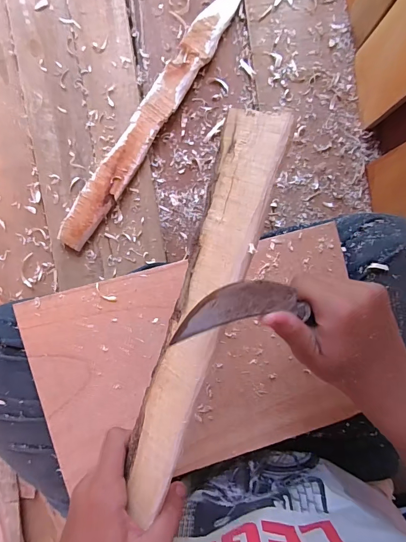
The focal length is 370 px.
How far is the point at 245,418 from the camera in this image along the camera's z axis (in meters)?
0.37

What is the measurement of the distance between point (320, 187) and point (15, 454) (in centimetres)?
54.2

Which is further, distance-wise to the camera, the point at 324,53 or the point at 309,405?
the point at 324,53

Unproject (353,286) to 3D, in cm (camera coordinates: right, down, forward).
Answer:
(11.0, 1.1, 27.0)

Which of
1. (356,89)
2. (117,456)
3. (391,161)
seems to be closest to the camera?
(117,456)

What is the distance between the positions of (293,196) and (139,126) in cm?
26.2

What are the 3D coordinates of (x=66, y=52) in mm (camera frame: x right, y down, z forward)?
(-212, -337, 591)

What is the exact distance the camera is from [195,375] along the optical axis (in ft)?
0.81

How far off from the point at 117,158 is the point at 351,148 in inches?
14.42

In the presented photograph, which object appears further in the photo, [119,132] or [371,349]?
[119,132]

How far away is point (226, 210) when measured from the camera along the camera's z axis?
0.24 meters

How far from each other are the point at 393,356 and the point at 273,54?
50.4 centimetres

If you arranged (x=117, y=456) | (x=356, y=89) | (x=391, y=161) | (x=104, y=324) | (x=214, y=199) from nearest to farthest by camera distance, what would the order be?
(x=214, y=199) → (x=117, y=456) → (x=104, y=324) → (x=391, y=161) → (x=356, y=89)

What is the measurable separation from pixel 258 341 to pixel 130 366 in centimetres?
13.0

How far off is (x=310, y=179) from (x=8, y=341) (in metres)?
0.48

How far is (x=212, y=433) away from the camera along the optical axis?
0.36 m

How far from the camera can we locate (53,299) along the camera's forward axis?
0.36 m

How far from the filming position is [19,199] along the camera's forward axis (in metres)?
0.59

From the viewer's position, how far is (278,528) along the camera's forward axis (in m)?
0.31

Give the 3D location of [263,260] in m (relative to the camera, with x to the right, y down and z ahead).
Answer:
(0.061, -0.010, 0.377)

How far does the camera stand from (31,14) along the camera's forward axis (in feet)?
1.94

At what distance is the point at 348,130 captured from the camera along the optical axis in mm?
588

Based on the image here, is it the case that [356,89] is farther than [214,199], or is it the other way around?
[356,89]
